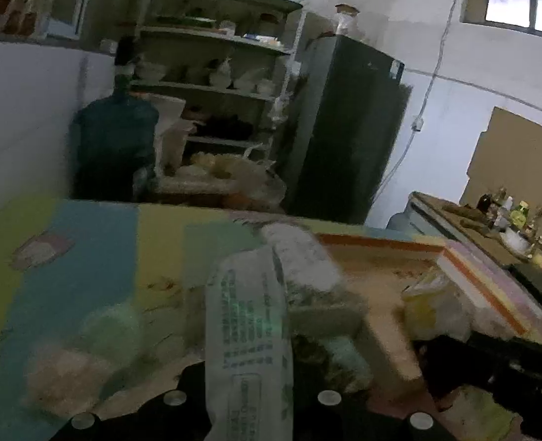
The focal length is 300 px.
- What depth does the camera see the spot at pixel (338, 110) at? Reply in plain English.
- The z-distance from the camera to the spot at pixel (338, 110) is 1849 mm.
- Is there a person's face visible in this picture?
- No, there is no face visible in the picture.
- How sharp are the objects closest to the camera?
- Somewhat blurry and hazy
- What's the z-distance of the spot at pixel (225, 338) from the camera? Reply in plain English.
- The spot at pixel (225, 338) sits 74 mm from the camera.
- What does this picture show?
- It shows a cluttered table with crumpled, plastic-wrapped items and a shallow tray, seen past dark gripper parts, with loaded shelves and a tall dark cabinet behind.
